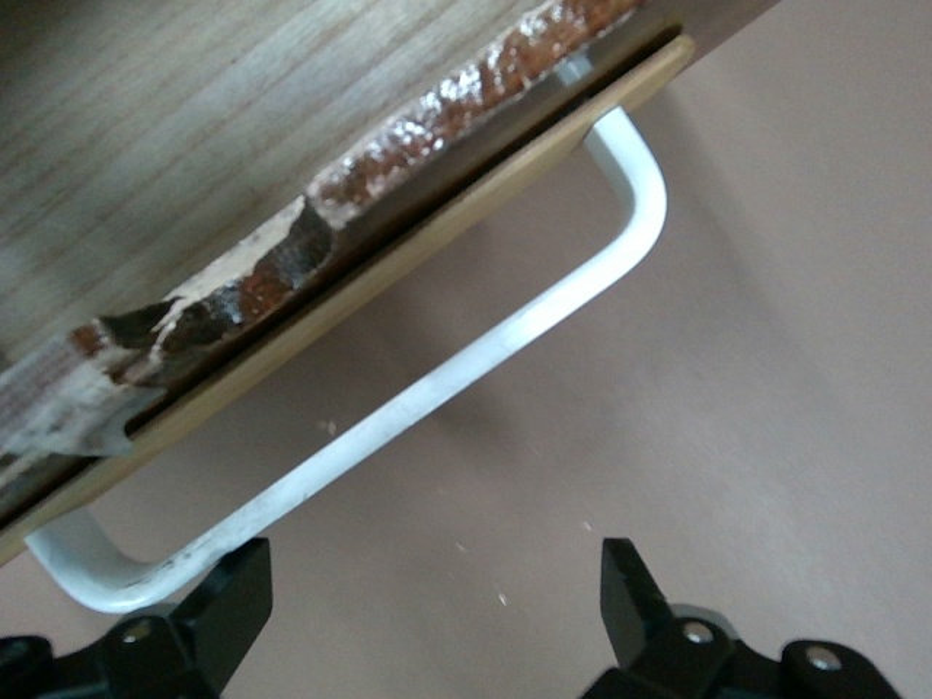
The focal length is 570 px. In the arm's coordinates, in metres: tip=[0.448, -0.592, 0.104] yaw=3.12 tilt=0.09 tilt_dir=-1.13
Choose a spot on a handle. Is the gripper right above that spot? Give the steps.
Handle: pixel (73, 546)
Going straight down, the gripper lands at: (459, 478)
Offset right in the image: about -0.088 m
Offset up in the image: about 0.017 m (measured in the arm's xy plane; from this camera angle, the point appears below the landing spot)
Image right, in the arm's axes = (cos(yaw), sin(yaw)) = (cos(3.12), sin(3.12)) = (-1.000, 0.022)
Image up, in the arm's axes = (-sin(yaw), cos(yaw)) = (-0.022, -1.000)
Move = offset right * image right + offset up * image up = -0.088 * (-1.000, 0.022) + 0.017 * (-0.022, -1.000) = (0.088, -0.019) m
New position = tip + move = (0.448, -0.592) + (0.088, -0.019) = (0.536, -0.611) m
Distance to move = sqrt(0.088^2 + (-0.019)^2) = 0.090 m
Lined up (within 0.02 m)? 0.090 >= 0.02, so no
